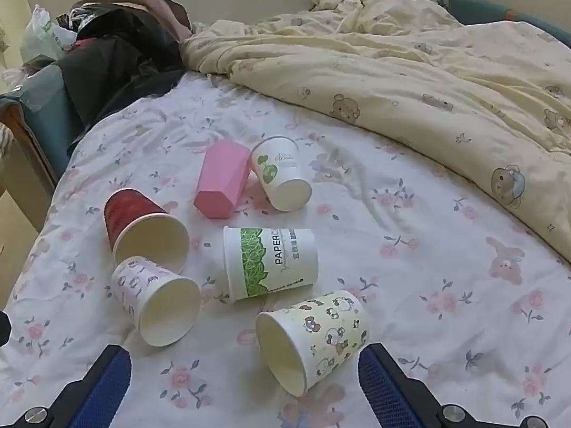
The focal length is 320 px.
- Which way would a fan aimed from the white patterned cup at pixel (162, 301) at the white-and-green cup at pixel (264, 261) push the air, right or left as seen by the camera?
= right
- Using the usual image convention with the origin at the top-left corner, which has a smaller row index: the white patterned cup at pixel (162, 301) or the red cup at pixel (139, 227)?
= the red cup
- A hand sweeping in sideways from the right side of the frame would come level with which one first, the white-and-green cup at pixel (264, 261) or the white patterned cup at pixel (162, 301)?
= the white-and-green cup
- If the picture loses rows of pixels from its top, does the red cup at pixel (139, 227) outlast the white patterned cup at pixel (162, 301)?
= no
